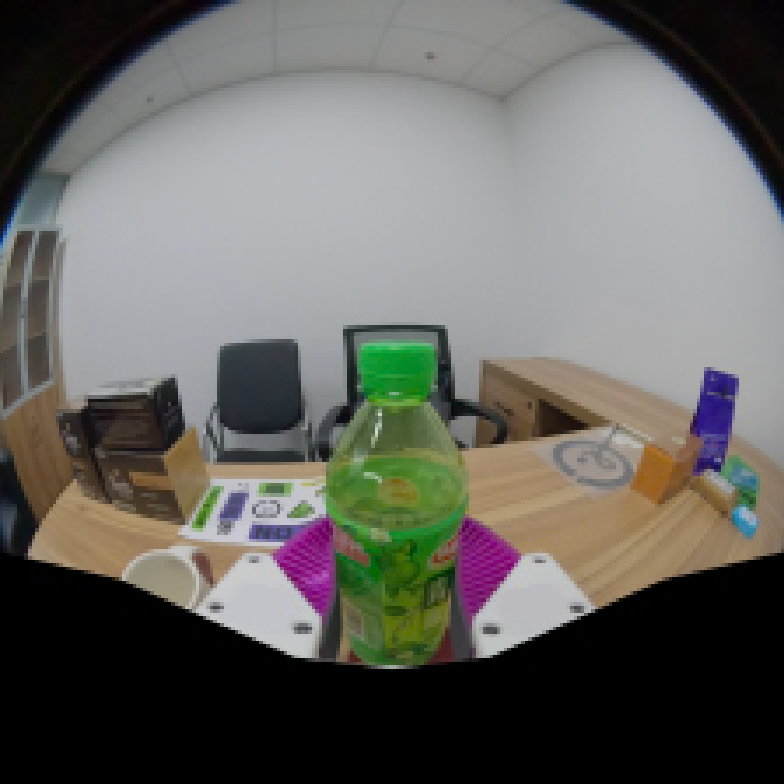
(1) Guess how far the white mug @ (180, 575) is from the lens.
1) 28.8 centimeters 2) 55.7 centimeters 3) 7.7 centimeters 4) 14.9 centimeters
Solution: 4) 14.9 centimeters
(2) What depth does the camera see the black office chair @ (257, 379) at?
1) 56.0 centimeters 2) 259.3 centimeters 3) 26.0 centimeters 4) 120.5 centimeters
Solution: 4) 120.5 centimeters
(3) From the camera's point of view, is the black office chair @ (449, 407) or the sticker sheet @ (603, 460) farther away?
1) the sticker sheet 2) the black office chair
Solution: 2) the black office chair
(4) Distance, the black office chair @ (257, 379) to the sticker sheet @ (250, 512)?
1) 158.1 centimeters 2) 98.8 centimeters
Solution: 2) 98.8 centimeters
